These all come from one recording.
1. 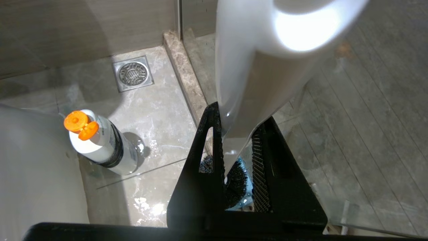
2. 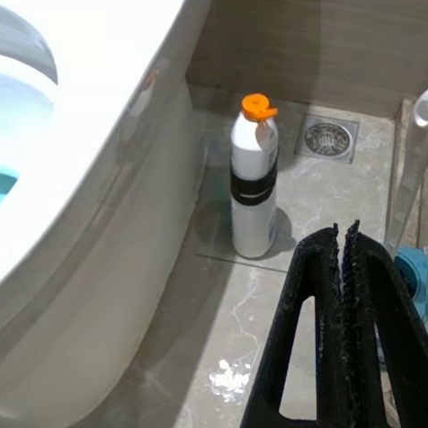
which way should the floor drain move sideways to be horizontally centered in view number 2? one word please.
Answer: Left.
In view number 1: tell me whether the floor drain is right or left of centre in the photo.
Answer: Left.
